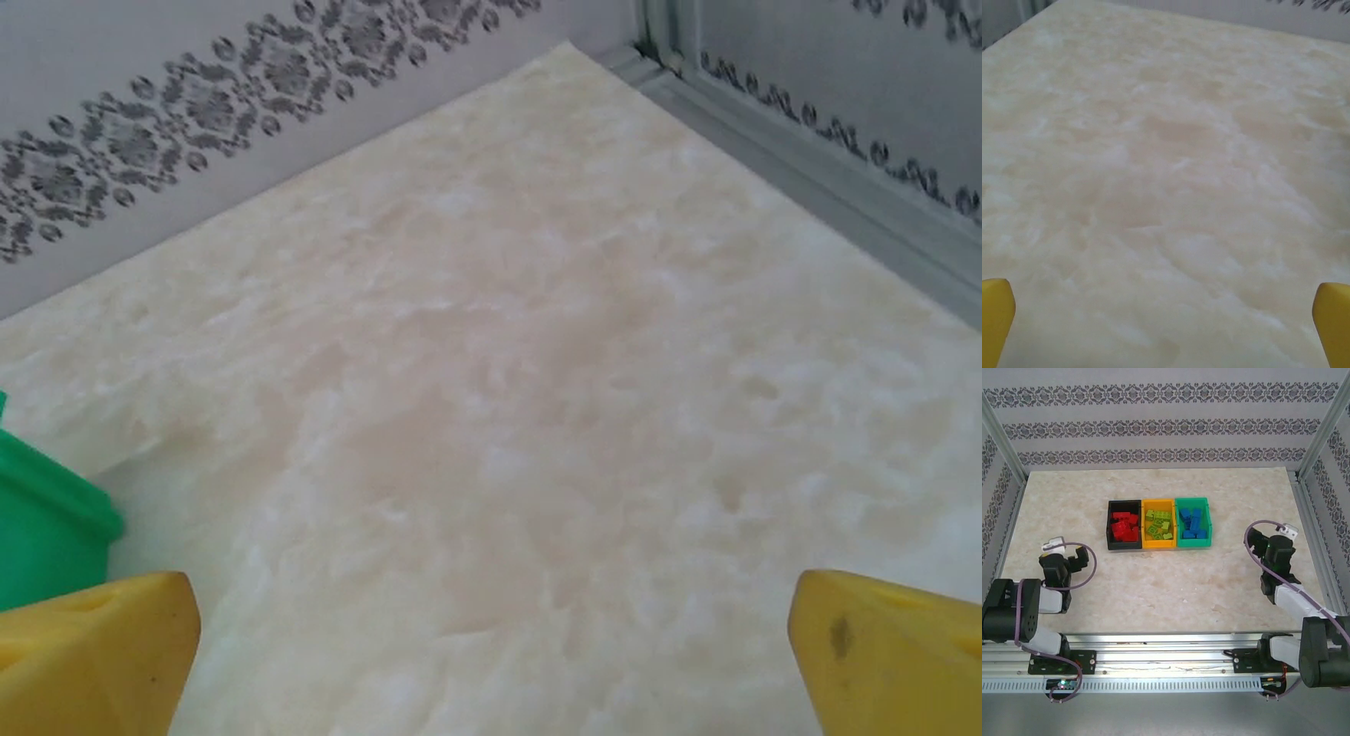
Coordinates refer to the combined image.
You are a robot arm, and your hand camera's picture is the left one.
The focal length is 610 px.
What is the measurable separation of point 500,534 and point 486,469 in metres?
0.030

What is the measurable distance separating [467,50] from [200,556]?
0.392 m

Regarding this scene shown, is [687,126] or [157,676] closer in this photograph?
[157,676]

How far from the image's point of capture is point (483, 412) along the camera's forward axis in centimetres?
27.4

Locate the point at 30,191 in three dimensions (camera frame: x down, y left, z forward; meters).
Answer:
(-0.128, 0.321, 0.415)

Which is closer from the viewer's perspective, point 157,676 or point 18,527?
point 157,676

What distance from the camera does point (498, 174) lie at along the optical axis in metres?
0.391

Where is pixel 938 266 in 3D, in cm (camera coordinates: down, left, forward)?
(-4.8, -19.8, 26.4)

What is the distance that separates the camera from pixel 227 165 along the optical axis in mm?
449

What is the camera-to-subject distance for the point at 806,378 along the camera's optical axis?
9.36 inches

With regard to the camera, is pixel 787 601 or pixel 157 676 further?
pixel 787 601

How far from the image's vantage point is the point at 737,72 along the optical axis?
0.429 meters

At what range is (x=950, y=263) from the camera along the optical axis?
10.37 inches

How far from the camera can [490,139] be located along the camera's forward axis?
420 millimetres

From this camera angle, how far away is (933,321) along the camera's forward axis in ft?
0.777

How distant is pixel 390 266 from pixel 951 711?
0.334 m

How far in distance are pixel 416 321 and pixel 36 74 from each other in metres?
0.295
